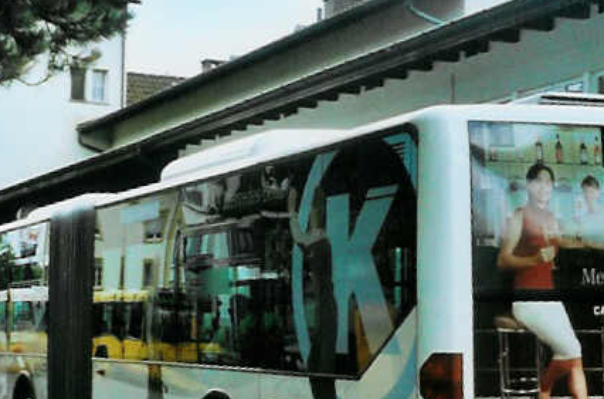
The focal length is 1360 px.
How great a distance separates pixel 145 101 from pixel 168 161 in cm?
486

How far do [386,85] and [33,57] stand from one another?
7.70m

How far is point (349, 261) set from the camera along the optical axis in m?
8.13

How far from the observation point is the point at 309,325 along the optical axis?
8.57 meters

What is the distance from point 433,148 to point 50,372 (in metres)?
7.76

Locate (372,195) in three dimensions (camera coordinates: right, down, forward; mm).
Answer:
(408, -24, 7935)

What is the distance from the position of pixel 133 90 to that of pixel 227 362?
2738 centimetres

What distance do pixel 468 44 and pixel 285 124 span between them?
618 cm

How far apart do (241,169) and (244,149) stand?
1.00 ft

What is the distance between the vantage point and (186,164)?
11.3 metres

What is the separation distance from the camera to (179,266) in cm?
1085

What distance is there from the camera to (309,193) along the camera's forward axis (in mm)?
8680

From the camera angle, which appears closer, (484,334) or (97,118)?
(484,334)

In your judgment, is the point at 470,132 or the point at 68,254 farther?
the point at 68,254

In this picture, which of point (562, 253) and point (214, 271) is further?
point (214, 271)

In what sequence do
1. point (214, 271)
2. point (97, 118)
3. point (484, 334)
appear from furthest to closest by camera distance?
1. point (97, 118)
2. point (214, 271)
3. point (484, 334)

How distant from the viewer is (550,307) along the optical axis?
7.45m

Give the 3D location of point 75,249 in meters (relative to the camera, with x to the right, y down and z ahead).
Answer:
(-2.25, 0.49, 13.57)

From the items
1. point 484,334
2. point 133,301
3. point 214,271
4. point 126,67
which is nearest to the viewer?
point 484,334

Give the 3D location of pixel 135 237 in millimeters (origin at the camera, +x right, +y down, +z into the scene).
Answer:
(-1458, 336, 11942)

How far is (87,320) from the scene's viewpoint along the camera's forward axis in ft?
43.0

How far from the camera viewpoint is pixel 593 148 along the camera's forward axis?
7.67 m

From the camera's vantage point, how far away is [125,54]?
11678 millimetres
